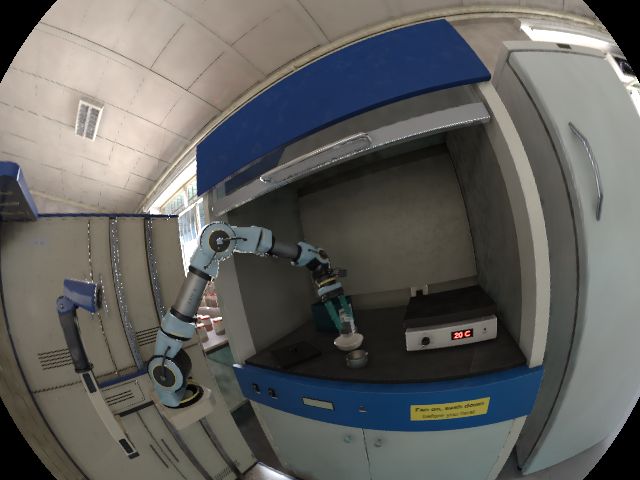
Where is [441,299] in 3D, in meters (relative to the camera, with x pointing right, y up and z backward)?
(0.421, -0.206, -0.643)

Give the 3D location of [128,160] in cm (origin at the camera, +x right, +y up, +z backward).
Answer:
(-253.7, 105.3, -189.9)

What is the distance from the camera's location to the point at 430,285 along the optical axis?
37.69 inches

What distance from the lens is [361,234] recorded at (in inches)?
42.60

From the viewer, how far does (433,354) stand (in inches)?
19.50

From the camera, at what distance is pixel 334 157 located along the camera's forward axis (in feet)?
1.62

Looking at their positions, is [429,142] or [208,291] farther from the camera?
[208,291]

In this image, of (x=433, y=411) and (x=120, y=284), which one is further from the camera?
(x=120, y=284)

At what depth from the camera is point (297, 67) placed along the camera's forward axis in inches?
48.76

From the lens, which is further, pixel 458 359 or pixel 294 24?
pixel 294 24

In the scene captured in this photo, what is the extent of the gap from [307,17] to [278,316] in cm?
188.6

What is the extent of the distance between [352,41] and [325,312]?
5.886ft

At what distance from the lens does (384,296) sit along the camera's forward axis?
1.07 m

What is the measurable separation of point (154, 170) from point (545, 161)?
3.65m

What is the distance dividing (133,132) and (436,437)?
3185 millimetres

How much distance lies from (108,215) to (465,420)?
1202 mm

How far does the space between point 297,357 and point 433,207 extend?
0.86m

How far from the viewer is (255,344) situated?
0.77m

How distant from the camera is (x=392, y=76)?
1.220 ft

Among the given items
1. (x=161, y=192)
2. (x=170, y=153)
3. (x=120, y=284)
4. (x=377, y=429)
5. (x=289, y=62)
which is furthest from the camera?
(x=161, y=192)

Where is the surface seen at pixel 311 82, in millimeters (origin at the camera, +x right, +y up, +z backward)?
(-23, 424, -470)

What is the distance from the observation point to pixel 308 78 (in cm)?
47.4

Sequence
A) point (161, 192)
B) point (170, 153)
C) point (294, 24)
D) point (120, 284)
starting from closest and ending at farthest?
point (120, 284)
point (294, 24)
point (170, 153)
point (161, 192)
